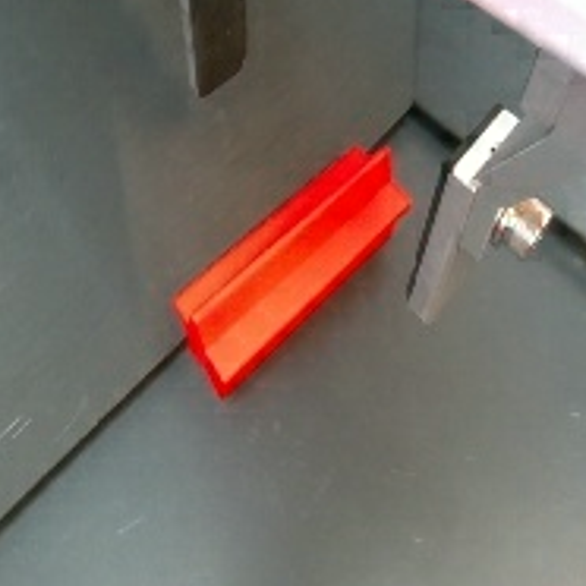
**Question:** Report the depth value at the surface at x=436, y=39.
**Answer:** The camera is 25.2 centimeters from the surface at x=436, y=39.

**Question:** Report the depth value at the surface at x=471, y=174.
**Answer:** The camera is 10.3 centimeters from the surface at x=471, y=174.

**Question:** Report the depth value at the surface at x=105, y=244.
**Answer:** The camera is 17.7 centimeters from the surface at x=105, y=244.

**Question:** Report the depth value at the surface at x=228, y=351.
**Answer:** The camera is 18.1 centimeters from the surface at x=228, y=351.

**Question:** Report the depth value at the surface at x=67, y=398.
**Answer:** The camera is 17.4 centimeters from the surface at x=67, y=398.

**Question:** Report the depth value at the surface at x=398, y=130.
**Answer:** The camera is 26.2 centimeters from the surface at x=398, y=130.

